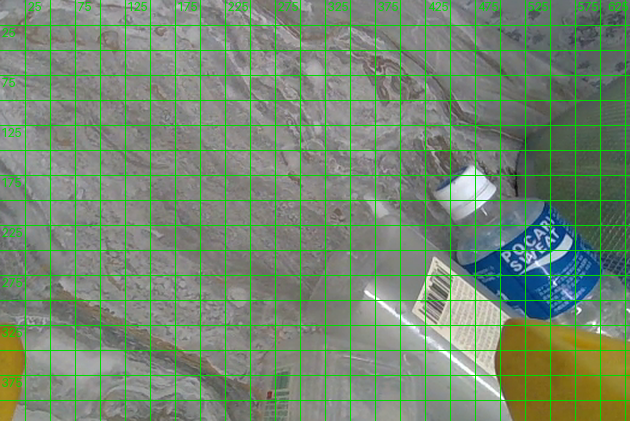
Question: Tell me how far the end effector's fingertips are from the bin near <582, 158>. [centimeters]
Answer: 31.5 cm

